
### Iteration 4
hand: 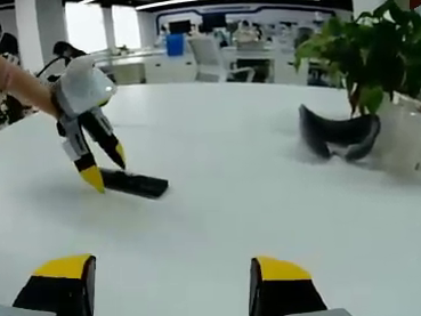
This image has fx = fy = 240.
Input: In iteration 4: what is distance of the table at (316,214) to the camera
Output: 0.302 metres.

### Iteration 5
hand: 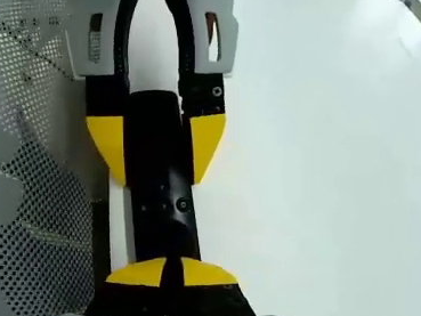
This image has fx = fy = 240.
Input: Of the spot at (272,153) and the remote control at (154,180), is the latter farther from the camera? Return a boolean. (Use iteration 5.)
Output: False

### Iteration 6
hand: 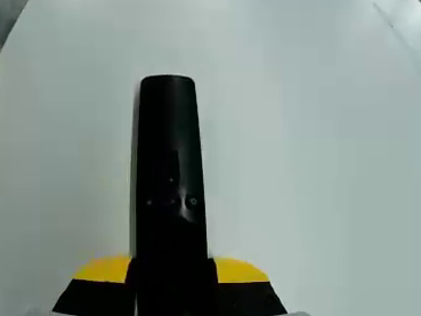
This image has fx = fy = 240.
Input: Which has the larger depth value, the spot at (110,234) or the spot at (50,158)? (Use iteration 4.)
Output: The spot at (50,158).
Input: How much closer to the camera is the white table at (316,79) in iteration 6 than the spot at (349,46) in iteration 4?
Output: 0.186 metres.

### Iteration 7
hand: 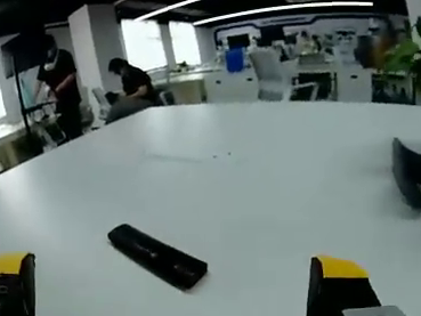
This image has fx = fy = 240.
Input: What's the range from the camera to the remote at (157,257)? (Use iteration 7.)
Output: 0.259 metres.
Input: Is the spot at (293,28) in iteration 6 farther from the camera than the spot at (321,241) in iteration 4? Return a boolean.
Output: False
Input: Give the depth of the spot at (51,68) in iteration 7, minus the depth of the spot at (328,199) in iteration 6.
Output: 1.749 metres.
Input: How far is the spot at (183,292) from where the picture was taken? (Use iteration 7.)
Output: 0.223 metres.
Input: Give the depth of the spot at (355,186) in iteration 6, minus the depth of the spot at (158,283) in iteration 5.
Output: 0.084 metres.
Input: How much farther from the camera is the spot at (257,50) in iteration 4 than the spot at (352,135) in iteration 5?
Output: 2.685 metres.
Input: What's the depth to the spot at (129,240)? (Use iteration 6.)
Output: 0.127 metres.
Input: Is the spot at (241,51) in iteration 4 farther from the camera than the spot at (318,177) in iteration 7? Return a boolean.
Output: True
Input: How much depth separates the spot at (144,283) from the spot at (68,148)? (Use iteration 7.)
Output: 0.530 metres.
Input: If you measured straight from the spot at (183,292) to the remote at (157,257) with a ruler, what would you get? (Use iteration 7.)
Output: 0.056 metres.
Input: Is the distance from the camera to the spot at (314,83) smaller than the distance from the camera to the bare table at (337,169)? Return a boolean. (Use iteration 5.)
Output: False
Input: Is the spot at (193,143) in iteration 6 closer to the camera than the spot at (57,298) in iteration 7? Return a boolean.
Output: True
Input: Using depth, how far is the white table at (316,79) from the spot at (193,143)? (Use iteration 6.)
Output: 0.137 metres.
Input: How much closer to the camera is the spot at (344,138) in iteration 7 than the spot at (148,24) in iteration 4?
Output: 4.277 metres.
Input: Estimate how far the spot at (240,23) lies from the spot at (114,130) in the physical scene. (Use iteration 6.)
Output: 0.157 metres.
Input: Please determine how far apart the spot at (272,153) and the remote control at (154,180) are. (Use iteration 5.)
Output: 0.095 metres.
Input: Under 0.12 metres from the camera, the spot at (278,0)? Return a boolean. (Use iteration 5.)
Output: False
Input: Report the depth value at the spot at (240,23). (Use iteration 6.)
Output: 0.206 metres.
